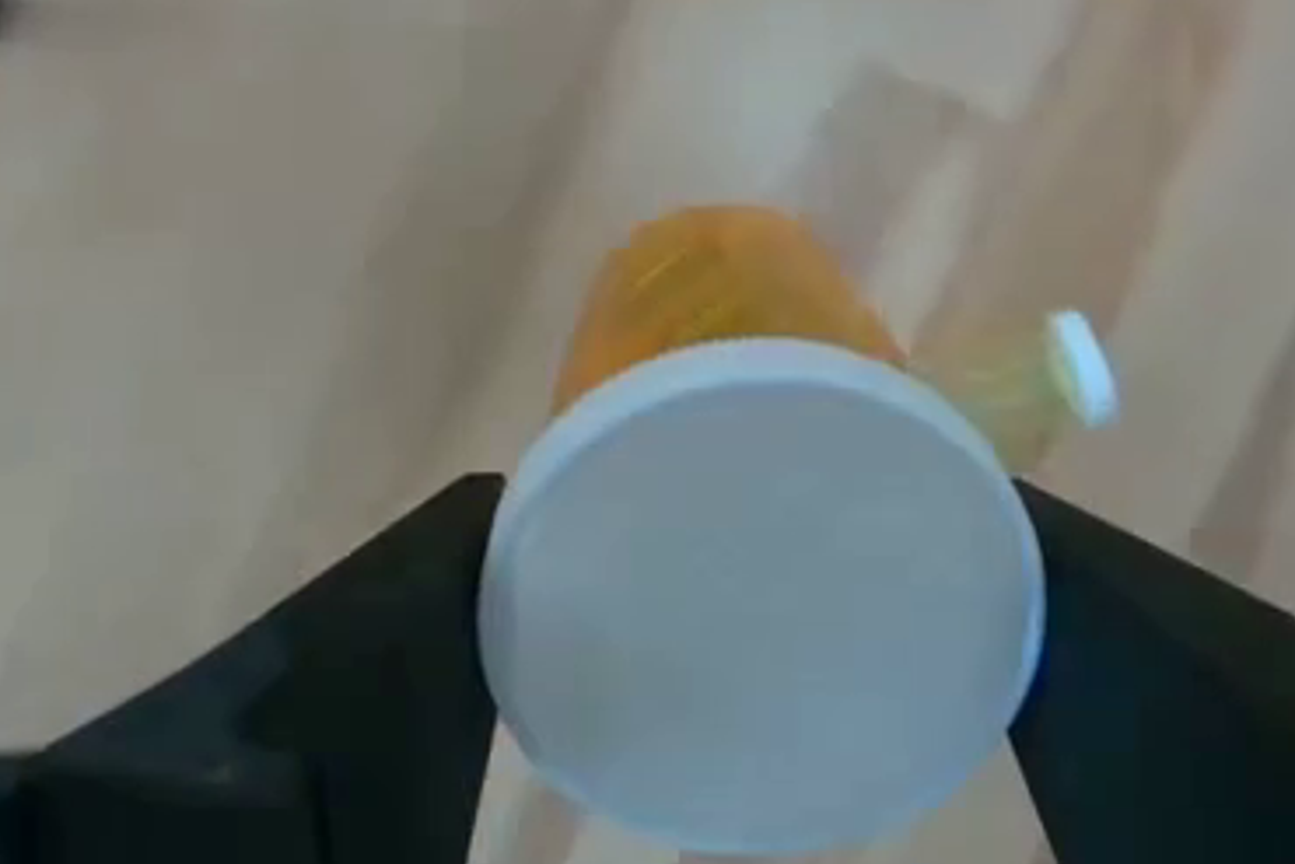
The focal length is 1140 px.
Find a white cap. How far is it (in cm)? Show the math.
Pixel: (764, 564)
Edges: (481, 596), (1041, 596)
Size in pixels = 1041 - 481 = 560 px
True size ~ 4.3 cm
Distance = focal length * true size / size in pixels = 1140 * 4.3 / 560 = 8.8 cm
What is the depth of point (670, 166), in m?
0.27
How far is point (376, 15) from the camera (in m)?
0.26
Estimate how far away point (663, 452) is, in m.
0.08
